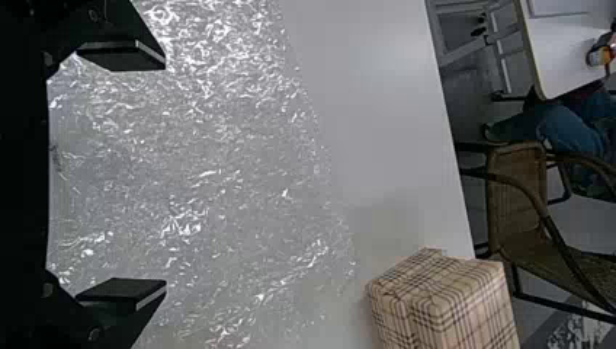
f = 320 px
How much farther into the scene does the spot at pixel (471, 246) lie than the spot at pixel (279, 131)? Approximately 15.8 cm.
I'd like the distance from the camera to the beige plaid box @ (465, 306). Approximately 26.7 cm.
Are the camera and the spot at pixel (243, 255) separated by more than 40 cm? No.
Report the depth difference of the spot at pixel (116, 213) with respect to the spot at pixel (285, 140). Approximately -6.5 cm.
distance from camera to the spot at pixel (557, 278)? Approximately 101.3 cm.
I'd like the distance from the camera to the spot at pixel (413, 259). Approximately 35.4 cm.
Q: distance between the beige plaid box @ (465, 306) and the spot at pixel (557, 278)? Approximately 102.3 cm.
